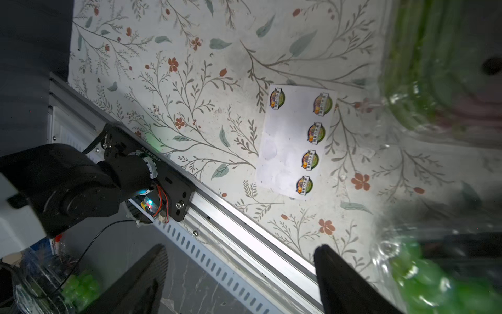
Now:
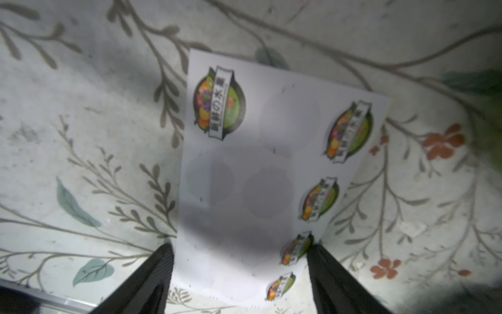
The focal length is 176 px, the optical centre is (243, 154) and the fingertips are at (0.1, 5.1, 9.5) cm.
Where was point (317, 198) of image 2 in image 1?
[314, 132]
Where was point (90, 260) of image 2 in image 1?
[221, 164]
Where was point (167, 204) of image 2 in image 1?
[254, 136]
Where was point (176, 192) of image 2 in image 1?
[258, 131]
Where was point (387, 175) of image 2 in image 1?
[342, 122]
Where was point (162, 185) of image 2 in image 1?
[254, 127]
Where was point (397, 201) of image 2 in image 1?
[352, 135]
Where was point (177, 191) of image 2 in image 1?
[260, 130]
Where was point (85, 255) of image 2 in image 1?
[220, 161]
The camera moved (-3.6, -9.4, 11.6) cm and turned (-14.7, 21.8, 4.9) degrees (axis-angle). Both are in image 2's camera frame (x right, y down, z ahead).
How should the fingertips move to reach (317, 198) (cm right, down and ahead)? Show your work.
Match in image 1: (314, 132)
Lens distortion: small
Corrected for the turn = (314, 132) rotated by (14.7, -21.8, -4.9) degrees = (241, 83)
Parallax in y = 83 - 198 = -115 px
Pixels from centre = 83 - 154 = -71 px
Depth = (focal length · move down - pixels from centre · move ahead) / parallax = (176 · (-9.4) - (-71) · 11.6) / (-115) = (-1654.4 - (-823.6)) / (-115) = -830.8 / (-115) = 7.2 cm
Right of the camera = (x - centre x) · depth / focal length = (317 - 243) · 7.2 / 176 = 3.0 cm
Down from the camera = (y - centre y) · depth / focal length = (198 - 154) · 7.2 / 176 = 1.8 cm
Offset = (right, down, depth) - fingertips = (3.0, 1.8, 7.2) - (0.1, 5.1, 9.5) = (2.9, -3.3, -2.3) cm
Between the fingers? no
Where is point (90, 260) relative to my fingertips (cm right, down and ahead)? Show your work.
Match in image 1: (221, 164)
Lens distortion: small
Corrected for the turn = (221, 164) rotated by (14.7, -21.8, -4.9) degrees = (143, 121)
Parallax in y = 121 - 260 = -139 px
Pixels from centre = 121 - 154 = -33 px
Depth = (focal length · move down - pixels from centre · move ahead) / parallax = (176 · (-9.4) - (-33) · 11.6) / (-139) = (-1654.4 - (-382.8)) / (-139) = -1271.6 / (-139) = 9.1 cm
Right of the camera ≈ -7.9 cm
Down from the camera ≈ 5.1 cm
Offset = (right, down, depth) - fingertips = (-7.9, 5.1, 9.1) - (0.1, 5.1, 9.5) = (-8.0, 0.0, -0.4) cm
Between the fingers? no
